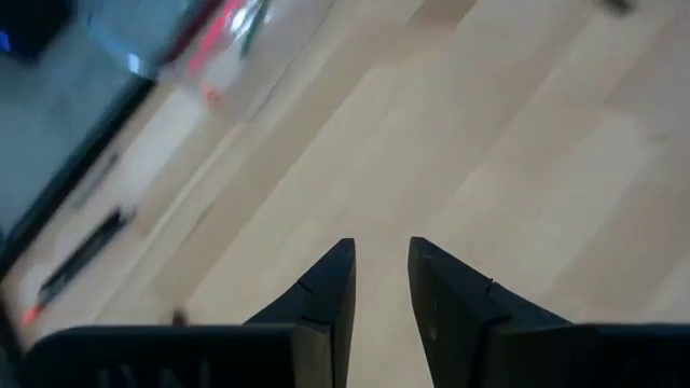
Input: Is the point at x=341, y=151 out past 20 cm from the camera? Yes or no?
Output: yes
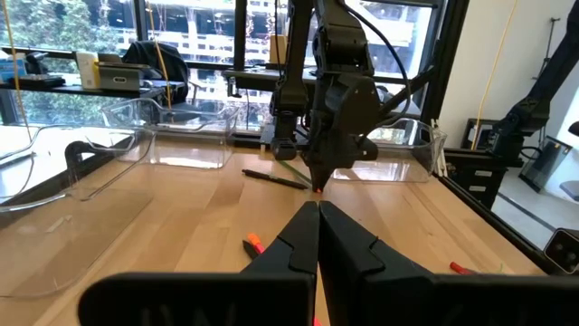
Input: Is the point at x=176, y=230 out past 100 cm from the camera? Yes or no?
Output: no
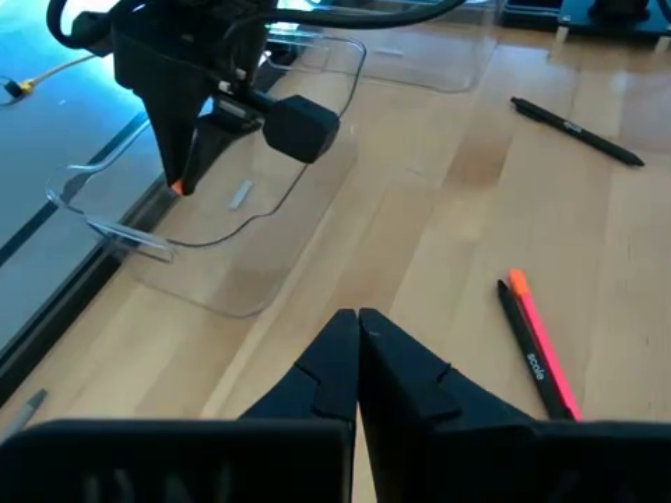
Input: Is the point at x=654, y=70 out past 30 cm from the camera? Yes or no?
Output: yes
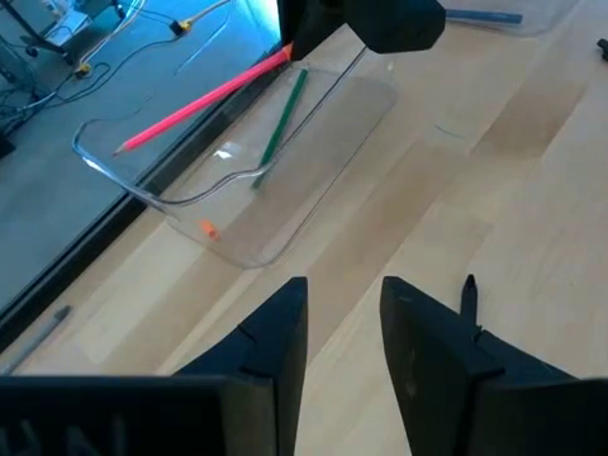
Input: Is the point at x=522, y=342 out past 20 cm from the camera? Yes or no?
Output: yes
